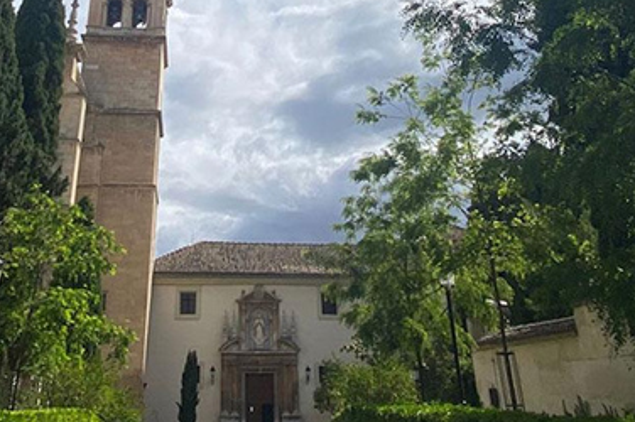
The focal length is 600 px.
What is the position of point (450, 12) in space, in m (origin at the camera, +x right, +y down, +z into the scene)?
(2.03, -3.14, 9.57)

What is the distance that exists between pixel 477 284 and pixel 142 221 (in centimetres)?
1702

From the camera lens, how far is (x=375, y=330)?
16.8 metres

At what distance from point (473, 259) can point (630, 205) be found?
266 inches

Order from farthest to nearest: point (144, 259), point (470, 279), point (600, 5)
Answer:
point (144, 259) > point (470, 279) > point (600, 5)

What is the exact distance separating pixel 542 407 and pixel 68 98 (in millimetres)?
20045

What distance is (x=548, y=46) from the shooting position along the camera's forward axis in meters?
7.81

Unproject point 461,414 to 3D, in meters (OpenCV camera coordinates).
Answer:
(1.58, 2.29, 7.33)

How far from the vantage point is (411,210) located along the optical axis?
48.9ft

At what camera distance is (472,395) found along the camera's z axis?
77.7 ft

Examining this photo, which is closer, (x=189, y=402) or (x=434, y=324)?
(x=434, y=324)

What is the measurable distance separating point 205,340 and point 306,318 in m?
5.15

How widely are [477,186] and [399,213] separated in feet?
6.66

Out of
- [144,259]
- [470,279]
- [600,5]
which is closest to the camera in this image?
[600,5]

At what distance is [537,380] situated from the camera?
49.9 feet

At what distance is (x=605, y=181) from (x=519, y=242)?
6838 millimetres

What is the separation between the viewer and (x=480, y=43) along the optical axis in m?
9.40

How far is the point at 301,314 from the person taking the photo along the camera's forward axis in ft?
101

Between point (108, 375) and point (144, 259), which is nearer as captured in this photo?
point (108, 375)

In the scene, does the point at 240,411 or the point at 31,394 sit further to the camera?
the point at 240,411

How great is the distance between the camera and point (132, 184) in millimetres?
27278

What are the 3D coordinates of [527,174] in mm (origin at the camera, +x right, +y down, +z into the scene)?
(2434, -462, 7512)

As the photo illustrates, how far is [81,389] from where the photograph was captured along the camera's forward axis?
14.4 meters
